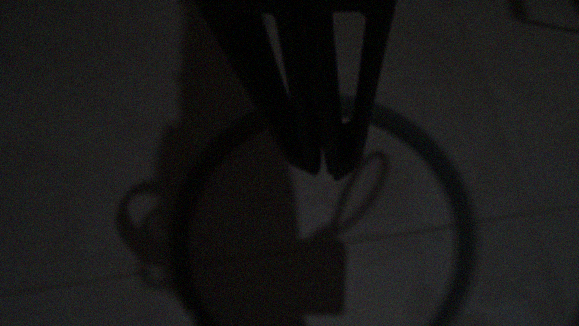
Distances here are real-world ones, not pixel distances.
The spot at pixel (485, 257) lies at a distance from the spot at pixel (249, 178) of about 0.220 m.
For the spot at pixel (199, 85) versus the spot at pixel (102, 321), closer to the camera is the spot at pixel (102, 321).
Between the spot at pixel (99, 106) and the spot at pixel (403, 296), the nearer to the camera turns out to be the spot at pixel (403, 296).
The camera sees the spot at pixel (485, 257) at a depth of 0.402 m.
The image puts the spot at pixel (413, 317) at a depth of 0.384 m.
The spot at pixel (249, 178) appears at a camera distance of 0.436 m.
